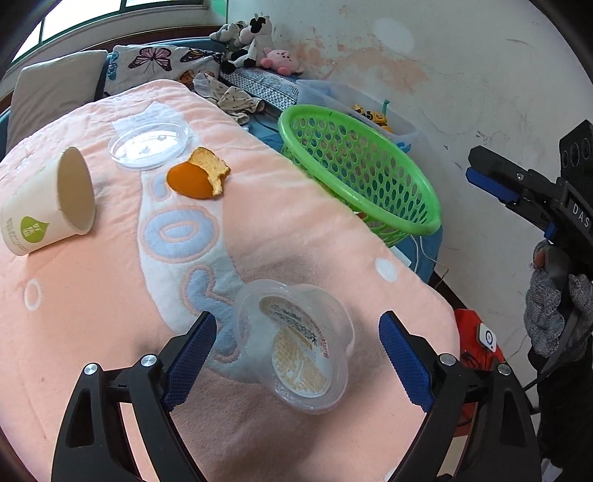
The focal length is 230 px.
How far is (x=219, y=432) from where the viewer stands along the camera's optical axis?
0.292ft

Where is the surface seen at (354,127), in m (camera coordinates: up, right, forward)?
(0.229, 0.108, 0.365)

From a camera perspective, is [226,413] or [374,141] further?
[374,141]

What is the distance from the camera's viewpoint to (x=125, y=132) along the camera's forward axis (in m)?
0.201

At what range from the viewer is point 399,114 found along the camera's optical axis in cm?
73.5

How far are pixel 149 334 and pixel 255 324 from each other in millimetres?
67

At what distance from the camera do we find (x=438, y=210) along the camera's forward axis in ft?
0.929

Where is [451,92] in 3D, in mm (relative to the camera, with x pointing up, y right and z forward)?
(589, 575, 534)

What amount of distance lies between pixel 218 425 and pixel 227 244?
0.390ft

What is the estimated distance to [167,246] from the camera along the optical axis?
0.143 m

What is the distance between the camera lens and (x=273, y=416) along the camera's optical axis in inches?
4.03

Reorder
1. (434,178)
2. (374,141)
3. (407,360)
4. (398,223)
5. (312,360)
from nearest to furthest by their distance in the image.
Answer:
(407,360) < (312,360) < (398,223) < (374,141) < (434,178)

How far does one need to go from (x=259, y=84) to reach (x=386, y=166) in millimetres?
844

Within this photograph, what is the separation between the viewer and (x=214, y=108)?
267 mm

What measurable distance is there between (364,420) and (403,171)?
15.29 inches

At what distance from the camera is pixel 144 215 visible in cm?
15.0

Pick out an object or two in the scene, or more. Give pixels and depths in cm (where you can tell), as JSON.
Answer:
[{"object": "pink blanket", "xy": [111, 296], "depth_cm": 11.0}, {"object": "paper cup", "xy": [48, 211]}, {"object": "orange peel", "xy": [196, 178], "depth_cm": 15.6}, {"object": "green basket", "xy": [371, 178], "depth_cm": 41.4}, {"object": "clear plastic cup", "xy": [292, 344]}]

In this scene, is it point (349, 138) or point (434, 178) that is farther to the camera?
point (434, 178)
